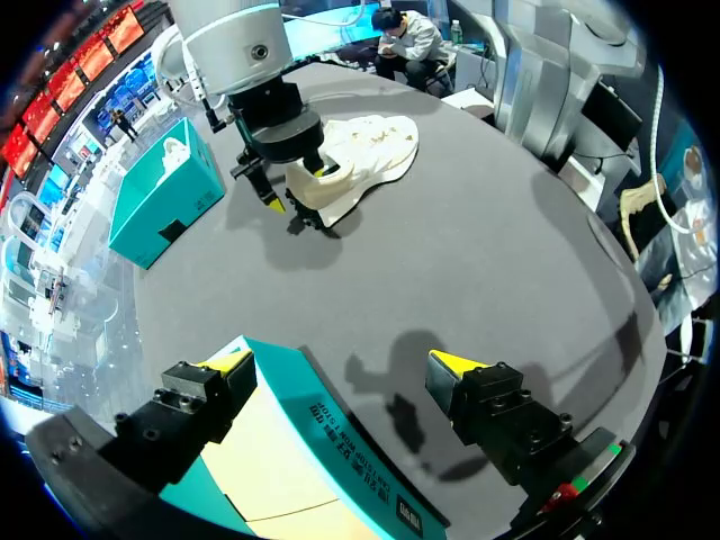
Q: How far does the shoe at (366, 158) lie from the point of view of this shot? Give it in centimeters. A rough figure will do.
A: 34 centimeters
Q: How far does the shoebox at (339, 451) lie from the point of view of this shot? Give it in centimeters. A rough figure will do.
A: 18 centimeters
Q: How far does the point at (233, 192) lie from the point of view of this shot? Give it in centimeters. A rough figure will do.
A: 48 centimeters
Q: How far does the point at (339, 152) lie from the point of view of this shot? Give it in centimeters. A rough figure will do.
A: 33 centimeters
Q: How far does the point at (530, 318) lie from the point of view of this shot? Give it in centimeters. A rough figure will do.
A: 27 centimeters
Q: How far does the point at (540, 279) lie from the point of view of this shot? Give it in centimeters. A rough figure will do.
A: 29 centimeters
